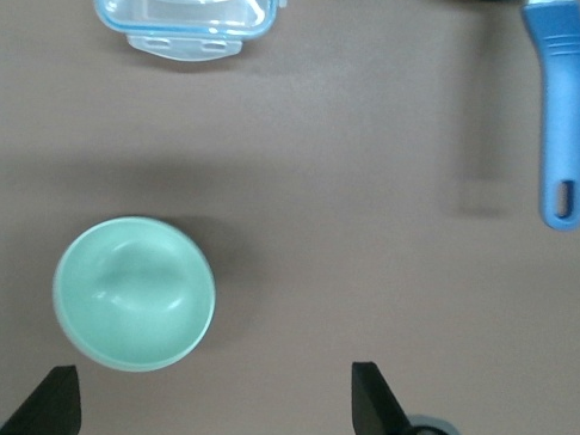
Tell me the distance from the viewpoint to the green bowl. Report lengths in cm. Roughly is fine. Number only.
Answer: 43
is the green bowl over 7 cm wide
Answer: yes
